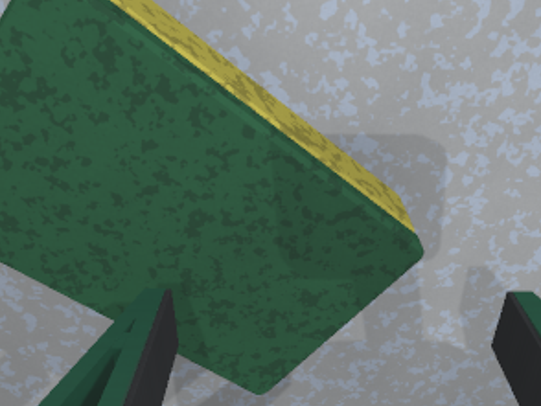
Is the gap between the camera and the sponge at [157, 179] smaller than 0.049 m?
nope

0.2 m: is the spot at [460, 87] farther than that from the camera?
nope

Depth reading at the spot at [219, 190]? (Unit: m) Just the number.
0.087

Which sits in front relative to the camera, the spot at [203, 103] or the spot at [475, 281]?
spot at [203, 103]

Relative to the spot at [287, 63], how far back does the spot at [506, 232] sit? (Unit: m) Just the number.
0.021

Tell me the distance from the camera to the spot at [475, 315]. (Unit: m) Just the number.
0.134

